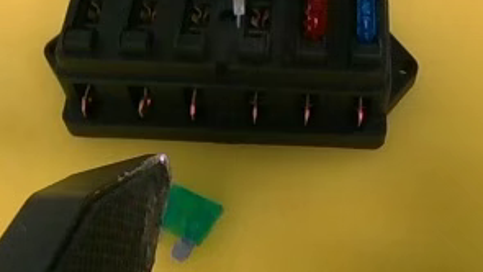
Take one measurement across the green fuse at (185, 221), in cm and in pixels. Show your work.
Actual size ≈ 1.6 cm
Edge pixels: (172, 250), (198, 195)
Size in pixels = √((198 - 172)² + (250 - 195)²) = 61 px
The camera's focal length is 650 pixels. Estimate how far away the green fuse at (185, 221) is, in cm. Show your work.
Depth = focal length · actual size / size in pixels = 650 · 1.6 / 61 = 17.0 cm
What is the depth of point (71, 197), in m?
0.075
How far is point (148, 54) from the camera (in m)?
0.170
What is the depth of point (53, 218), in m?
0.071
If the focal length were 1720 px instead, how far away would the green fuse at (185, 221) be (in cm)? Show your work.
Depth = focal length · actual size / size in pixels = 1720 · 1.6 / 61 = 45.1 cm
